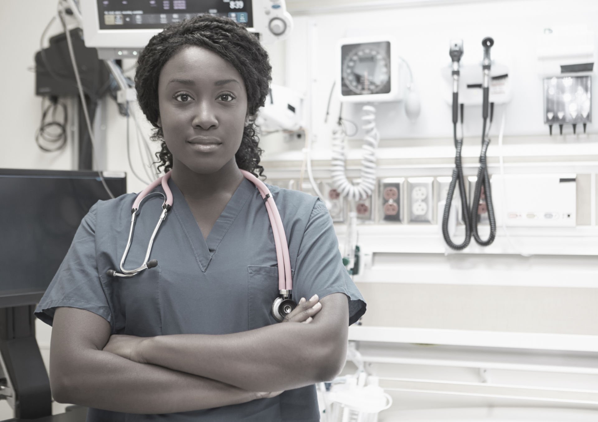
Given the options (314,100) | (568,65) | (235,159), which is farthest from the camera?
(314,100)

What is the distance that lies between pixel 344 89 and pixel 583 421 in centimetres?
130

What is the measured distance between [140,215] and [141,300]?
178mm

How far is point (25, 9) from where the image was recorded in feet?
7.32

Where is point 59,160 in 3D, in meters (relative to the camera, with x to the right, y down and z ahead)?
(-1.01, -0.21, 2.20)

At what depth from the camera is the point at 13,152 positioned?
88.7 inches

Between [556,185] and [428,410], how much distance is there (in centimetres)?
85

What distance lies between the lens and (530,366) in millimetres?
1726

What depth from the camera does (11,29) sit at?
225 cm

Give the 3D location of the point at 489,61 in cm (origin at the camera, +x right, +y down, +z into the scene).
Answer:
(60, -47, 166)

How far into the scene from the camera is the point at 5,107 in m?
2.25

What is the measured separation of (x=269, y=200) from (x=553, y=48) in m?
1.17

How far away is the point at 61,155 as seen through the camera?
7.22 feet

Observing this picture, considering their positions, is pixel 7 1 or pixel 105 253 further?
pixel 7 1

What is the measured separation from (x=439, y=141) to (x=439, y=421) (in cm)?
94

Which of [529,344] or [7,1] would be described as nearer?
[529,344]

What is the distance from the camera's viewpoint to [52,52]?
210 centimetres

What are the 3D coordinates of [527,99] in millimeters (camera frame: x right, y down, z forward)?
(766, -375, 1761)

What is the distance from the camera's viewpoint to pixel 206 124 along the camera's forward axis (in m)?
0.91

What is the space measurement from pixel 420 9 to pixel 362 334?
3.83 feet

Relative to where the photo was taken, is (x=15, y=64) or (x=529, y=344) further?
(x=15, y=64)

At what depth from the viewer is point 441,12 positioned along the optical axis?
1.84 meters

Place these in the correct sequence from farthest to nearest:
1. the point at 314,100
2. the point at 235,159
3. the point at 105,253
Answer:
the point at 314,100 > the point at 235,159 > the point at 105,253
